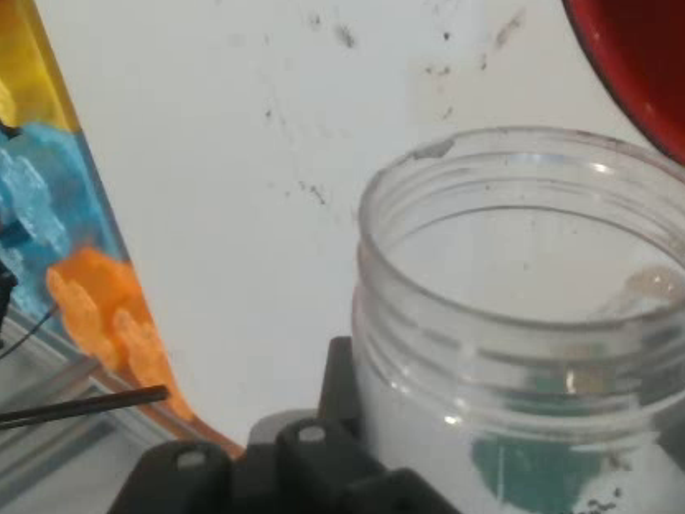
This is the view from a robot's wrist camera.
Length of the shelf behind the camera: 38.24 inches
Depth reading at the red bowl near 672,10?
26 centimeters

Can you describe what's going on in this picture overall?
A dark gripper is at the bottom of the view, right by an open, see-through jar with a threaded rim, over a white surface with dark smudges. Part of something red and rounded shows in the top right corner. Along the left edge there are yellow, blue and orange shapes, with some metal framing below them.

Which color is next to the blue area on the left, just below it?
The orange area is just below the blue one.

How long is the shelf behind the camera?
38.24 inches

